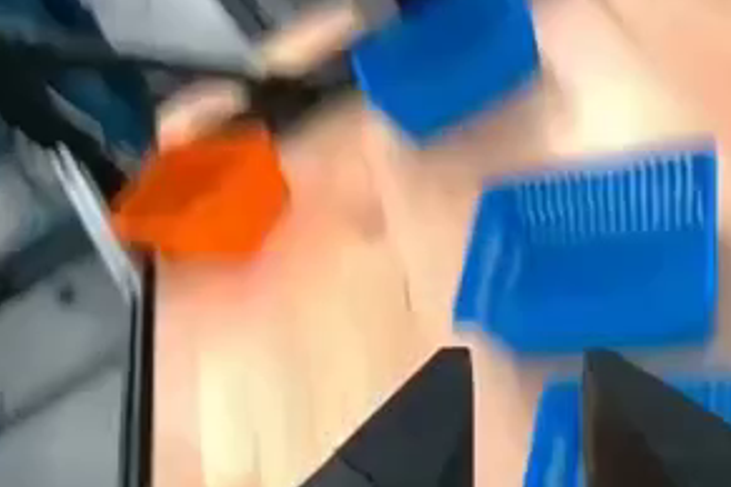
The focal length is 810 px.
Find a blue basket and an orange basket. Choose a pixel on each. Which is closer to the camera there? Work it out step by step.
Blue basket: at (594, 249), depth ≈ 53.6 cm
Orange basket: at (207, 169), depth ≈ 80.1 cm
Comparison: 53.6 < 80.1
Closer to the camera: blue basket
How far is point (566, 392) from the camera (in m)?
0.423
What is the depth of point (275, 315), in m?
0.649
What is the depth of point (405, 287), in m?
0.598
